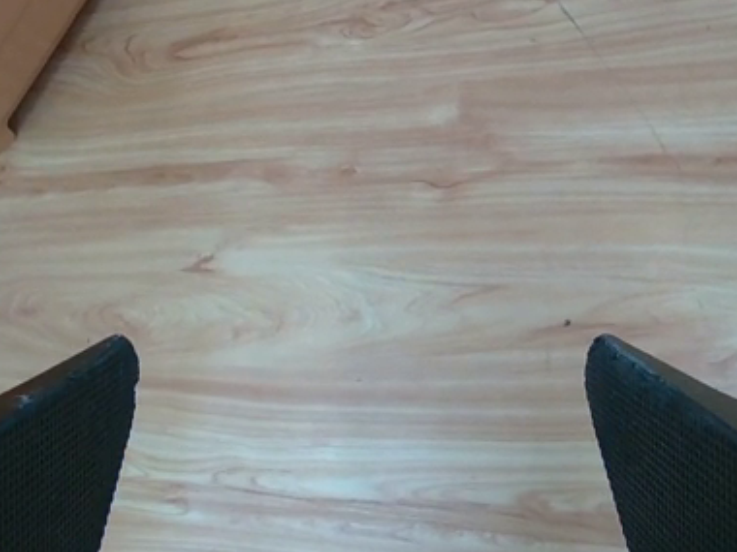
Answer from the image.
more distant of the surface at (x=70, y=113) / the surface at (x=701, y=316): surface at (x=70, y=113)
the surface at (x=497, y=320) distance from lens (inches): 16.2
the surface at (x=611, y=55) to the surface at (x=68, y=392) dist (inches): 15.3
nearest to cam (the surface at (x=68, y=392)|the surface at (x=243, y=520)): surface at (x=68, y=392)
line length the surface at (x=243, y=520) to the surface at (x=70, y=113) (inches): 12.5
